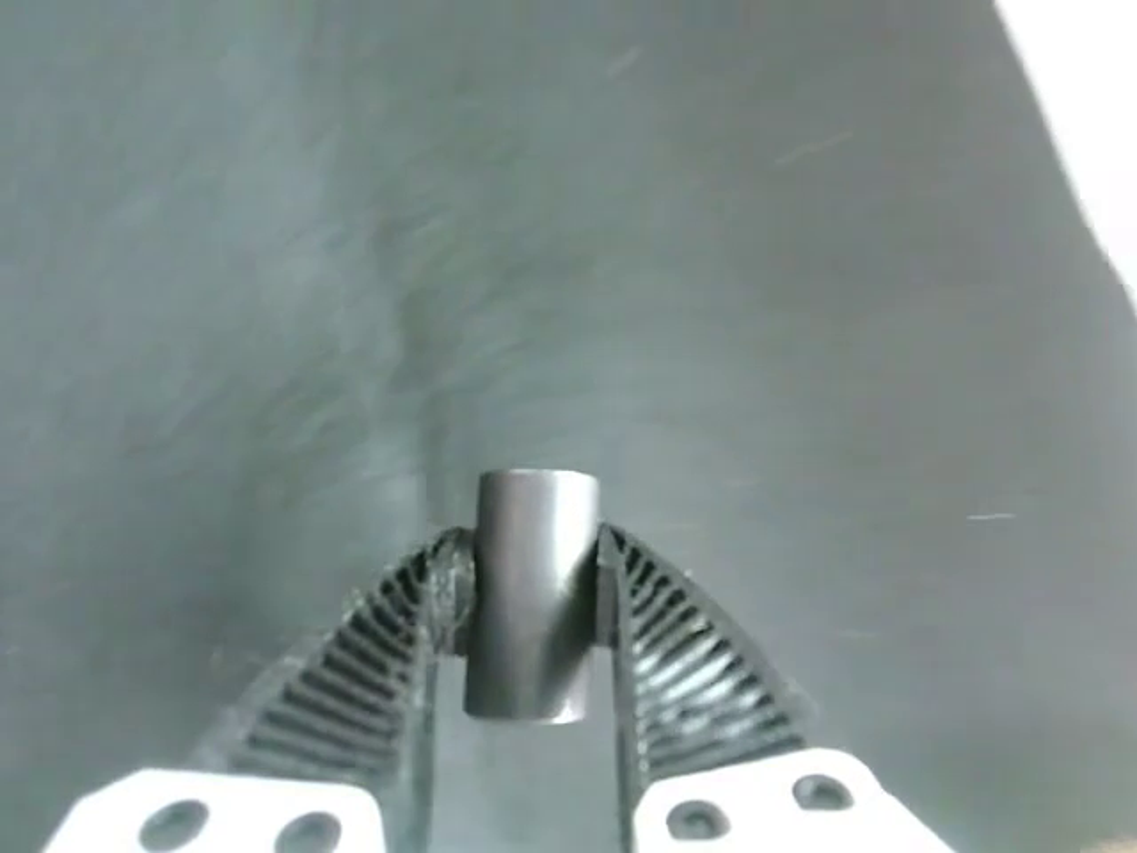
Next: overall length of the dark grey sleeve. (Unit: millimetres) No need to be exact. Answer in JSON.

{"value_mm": 37}

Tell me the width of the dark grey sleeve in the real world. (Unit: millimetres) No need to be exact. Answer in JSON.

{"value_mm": 19}

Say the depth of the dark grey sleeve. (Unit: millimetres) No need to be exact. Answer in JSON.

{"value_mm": 123}

